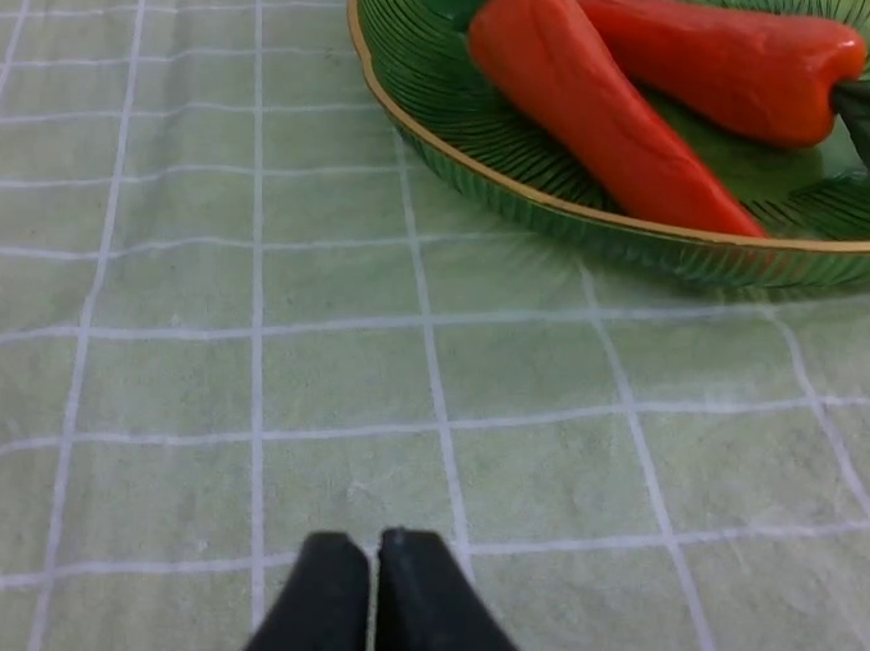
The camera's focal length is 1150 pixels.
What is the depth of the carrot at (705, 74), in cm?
36.5
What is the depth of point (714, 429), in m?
0.294
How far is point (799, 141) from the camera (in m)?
0.369
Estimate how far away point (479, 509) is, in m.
0.277
